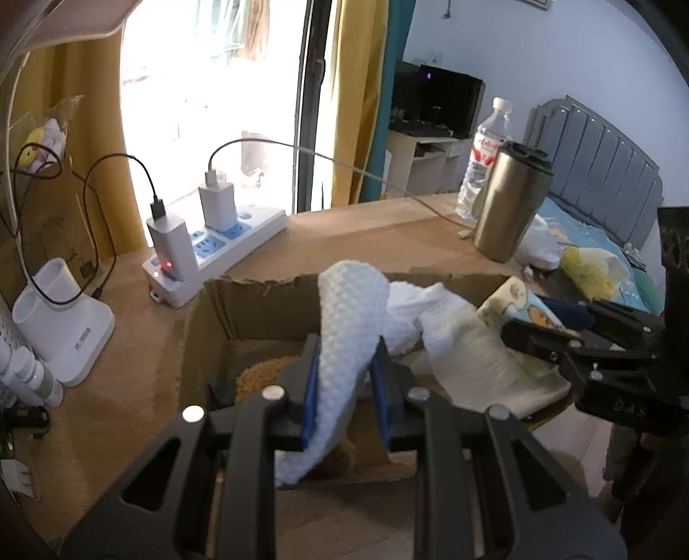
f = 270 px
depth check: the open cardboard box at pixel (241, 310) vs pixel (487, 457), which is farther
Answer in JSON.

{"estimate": "open cardboard box at pixel (241, 310)"}

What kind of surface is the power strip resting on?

It is resting on a light brown wooden tabletop.

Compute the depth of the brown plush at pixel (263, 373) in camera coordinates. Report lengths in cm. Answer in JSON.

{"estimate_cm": 12.0}

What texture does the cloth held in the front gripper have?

It has a bumpy, waffle-like texture.

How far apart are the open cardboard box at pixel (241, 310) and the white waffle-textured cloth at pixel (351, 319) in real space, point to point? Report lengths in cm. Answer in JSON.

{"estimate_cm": 11.3}

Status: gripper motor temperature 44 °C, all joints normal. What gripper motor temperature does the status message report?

The reported gripper motor temperature is 44 °C.

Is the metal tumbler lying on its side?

No, it's upright.

